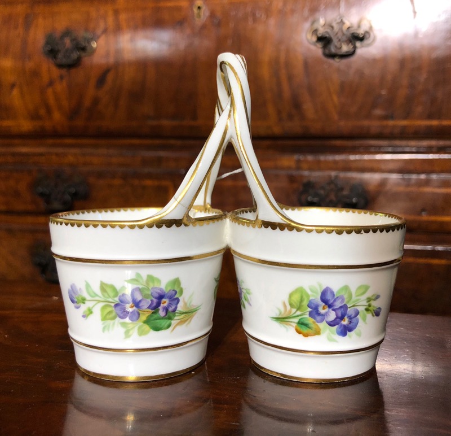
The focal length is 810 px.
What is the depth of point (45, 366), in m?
0.375
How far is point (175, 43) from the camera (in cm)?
52.4
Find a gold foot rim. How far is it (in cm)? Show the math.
Pixel: (309, 379)
Endpoints: (252, 363), (374, 370)
Size in the image = sqrt((374 - 252)**2 + (370 - 363)**2) = 122 px
Physical size ~ 5.4 cm
Depth = focal length * physical size / size in the image = 810 * 5.4 / 122 = 35.9 cm
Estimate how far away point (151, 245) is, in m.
0.348
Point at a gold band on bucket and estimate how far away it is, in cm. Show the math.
Pixel: (138, 261)
Endpoints: (55, 257), (224, 251)
Size in the image = sqrt((224 - 55)**2 + (257 - 251)**2) = 169 px
Physical size ~ 7.4 cm
Depth = focal length * physical size / size in the image = 810 * 7.4 / 169 = 35.5 cm
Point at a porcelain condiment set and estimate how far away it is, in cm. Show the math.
Pixel: (182, 262)
Endpoints: (58, 270), (397, 267)
Size in the image = sqrt((397 - 58)**2 + (270 - 267)**2) = 339 px
Physical size ~ 14.7 cm
Depth = focal length * physical size / size in the image = 810 * 14.7 / 339 = 35.1 cm
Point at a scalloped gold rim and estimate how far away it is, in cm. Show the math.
Pixel: (319, 228)
Endpoints: (228, 216), (404, 225)
Size in the image = sqrt((404 - 228)**2 + (225 - 216)**2) = 176 px
Physical size ~ 7.5 cm
Depth = focal length * physical size / size in the image = 810 * 7.5 / 176 = 34.5 cm
